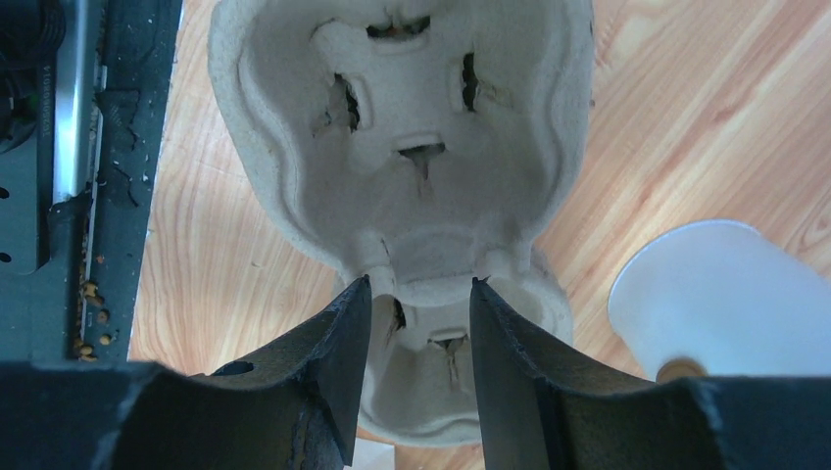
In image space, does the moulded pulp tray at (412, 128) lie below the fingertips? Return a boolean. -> False
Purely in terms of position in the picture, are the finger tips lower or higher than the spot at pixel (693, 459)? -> Higher
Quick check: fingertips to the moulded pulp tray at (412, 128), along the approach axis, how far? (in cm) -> 5.8
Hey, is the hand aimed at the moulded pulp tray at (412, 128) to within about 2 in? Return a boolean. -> True
